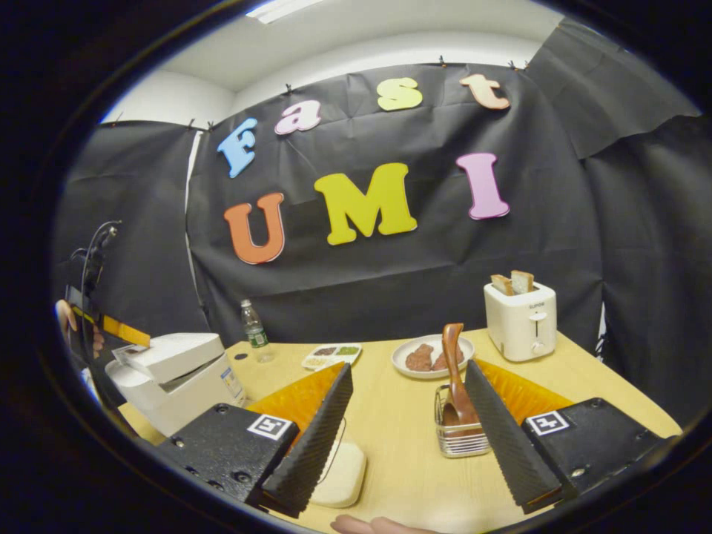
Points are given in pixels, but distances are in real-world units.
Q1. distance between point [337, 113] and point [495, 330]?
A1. Around 112.4 cm.

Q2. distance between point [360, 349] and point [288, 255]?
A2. Around 52.1 cm.

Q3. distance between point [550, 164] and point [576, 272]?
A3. Around 52.3 cm.

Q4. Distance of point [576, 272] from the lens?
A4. Around 64.4 cm.

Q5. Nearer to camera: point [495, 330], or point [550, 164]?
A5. Point [495, 330].

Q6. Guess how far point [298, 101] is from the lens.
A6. Around 87.9 cm.

